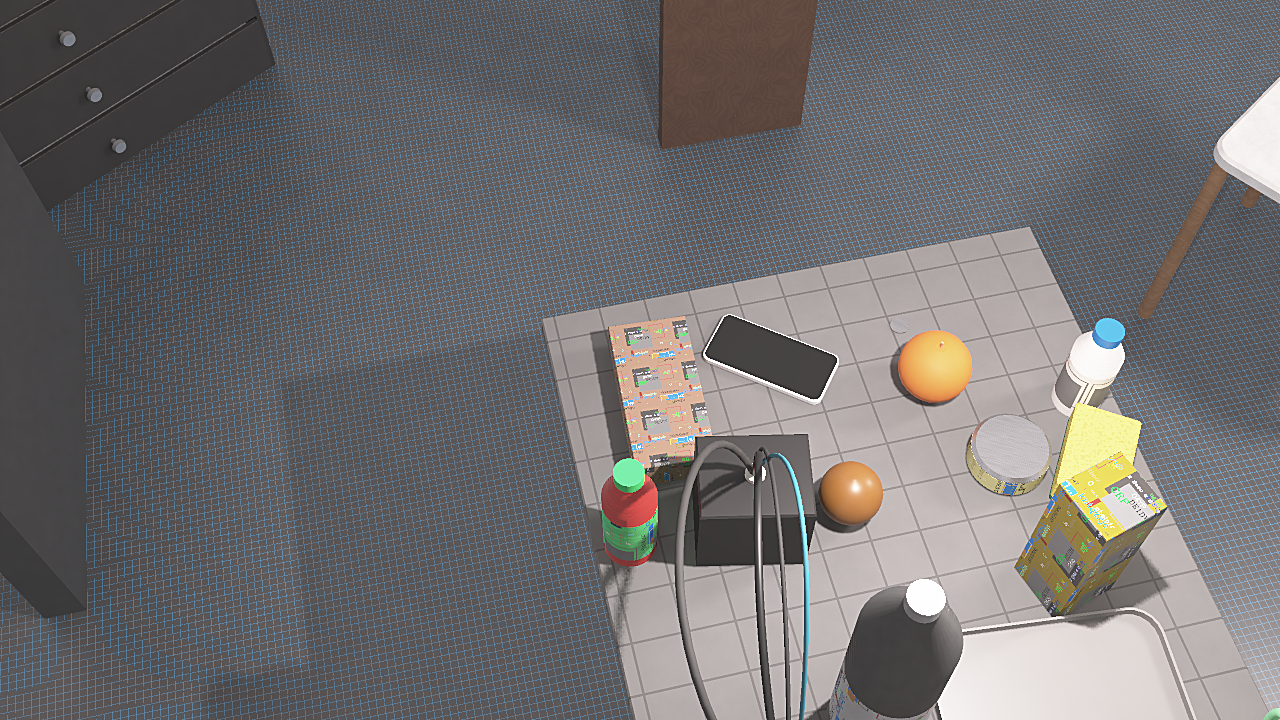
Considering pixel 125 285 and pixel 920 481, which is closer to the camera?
pixel 920 481

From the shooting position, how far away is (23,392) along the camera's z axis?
2.170 metres

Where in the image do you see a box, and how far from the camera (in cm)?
(659, 395), 146.8 cm

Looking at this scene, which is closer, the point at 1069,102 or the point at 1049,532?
the point at 1049,532

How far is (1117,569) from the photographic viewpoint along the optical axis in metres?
1.329

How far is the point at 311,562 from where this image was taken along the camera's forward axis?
232.6 cm

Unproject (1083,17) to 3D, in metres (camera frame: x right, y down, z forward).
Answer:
(0.997, -0.770, 3.047)

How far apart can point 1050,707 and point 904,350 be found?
1.316ft

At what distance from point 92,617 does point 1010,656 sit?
5.221ft

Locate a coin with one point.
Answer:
(899,325)

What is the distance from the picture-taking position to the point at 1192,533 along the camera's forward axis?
2.349m

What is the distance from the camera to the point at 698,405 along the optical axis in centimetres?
146.1

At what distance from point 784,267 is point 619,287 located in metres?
0.328

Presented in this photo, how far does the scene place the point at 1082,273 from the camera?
265.6 cm

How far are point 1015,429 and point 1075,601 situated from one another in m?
0.197

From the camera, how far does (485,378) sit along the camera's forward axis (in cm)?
252.8

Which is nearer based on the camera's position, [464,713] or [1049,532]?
[1049,532]

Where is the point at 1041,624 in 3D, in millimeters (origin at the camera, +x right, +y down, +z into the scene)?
(403, 266, 1361)

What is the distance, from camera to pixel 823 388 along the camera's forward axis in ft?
4.951
